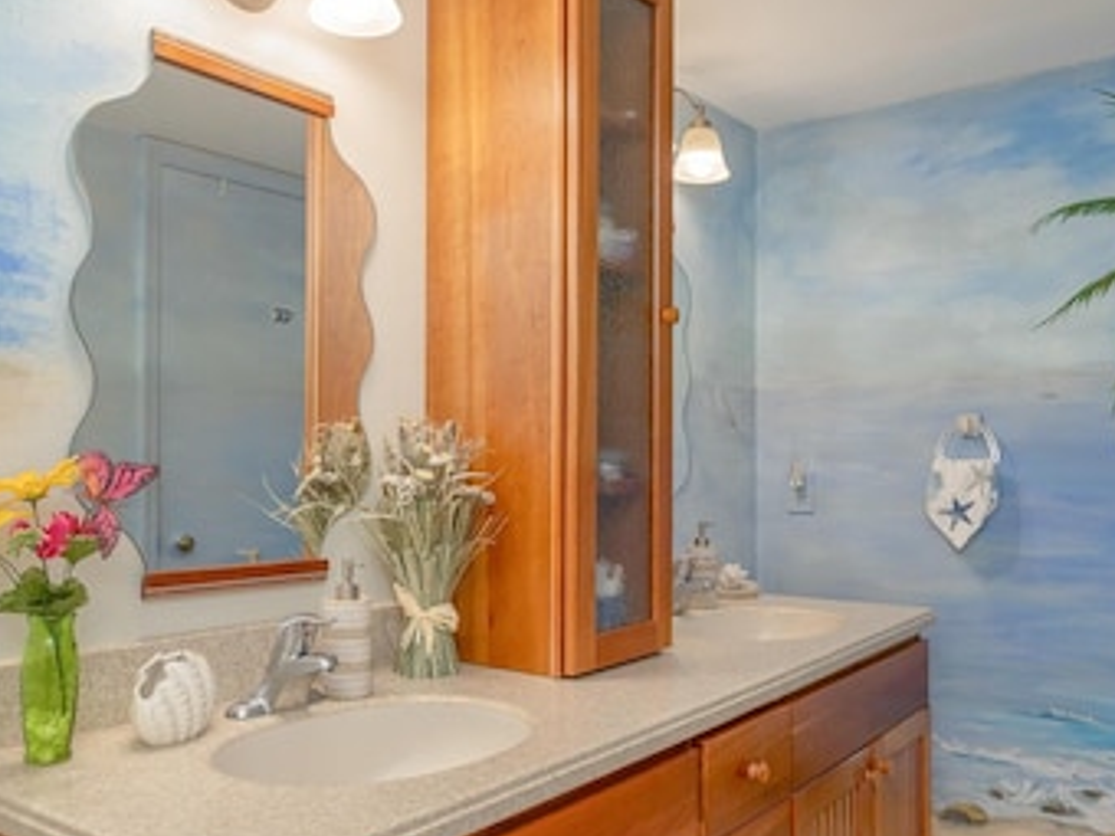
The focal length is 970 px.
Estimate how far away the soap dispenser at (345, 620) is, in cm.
157.3
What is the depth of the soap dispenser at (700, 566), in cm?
251.6
